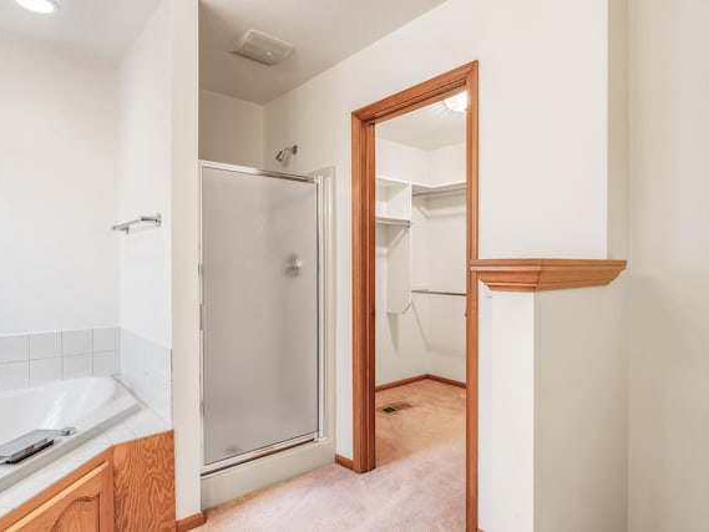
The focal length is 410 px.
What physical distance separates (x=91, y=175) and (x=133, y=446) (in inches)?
69.5

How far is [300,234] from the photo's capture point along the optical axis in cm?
249

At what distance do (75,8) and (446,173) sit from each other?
10.3 feet

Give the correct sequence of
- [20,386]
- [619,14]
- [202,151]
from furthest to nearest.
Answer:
1. [202,151]
2. [20,386]
3. [619,14]

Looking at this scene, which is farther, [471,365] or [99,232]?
[99,232]

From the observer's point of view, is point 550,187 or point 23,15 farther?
point 23,15

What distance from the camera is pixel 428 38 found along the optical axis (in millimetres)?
2041

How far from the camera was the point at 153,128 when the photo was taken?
208cm

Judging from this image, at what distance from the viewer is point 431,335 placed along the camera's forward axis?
442 centimetres

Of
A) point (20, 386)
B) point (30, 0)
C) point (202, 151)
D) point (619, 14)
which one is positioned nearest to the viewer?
point (619, 14)

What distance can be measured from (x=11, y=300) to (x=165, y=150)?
139cm

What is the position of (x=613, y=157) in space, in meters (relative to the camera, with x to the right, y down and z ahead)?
(0.94, -0.39, 1.51)

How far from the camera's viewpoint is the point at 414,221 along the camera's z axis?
14.5 feet

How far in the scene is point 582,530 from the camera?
4.34 feet

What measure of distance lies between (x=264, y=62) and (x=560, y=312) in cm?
220

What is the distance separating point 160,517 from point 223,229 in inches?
52.7

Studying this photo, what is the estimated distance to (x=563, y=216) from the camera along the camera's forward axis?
157cm

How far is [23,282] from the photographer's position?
2.41 metres

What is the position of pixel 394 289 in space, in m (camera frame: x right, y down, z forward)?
(0.39, 0.23, 4.08)

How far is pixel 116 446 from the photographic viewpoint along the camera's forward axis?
1670mm

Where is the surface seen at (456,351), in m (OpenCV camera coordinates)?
(1.03, 0.87, 4.20)

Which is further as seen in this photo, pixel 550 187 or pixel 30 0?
pixel 30 0

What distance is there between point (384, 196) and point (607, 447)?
3023 mm
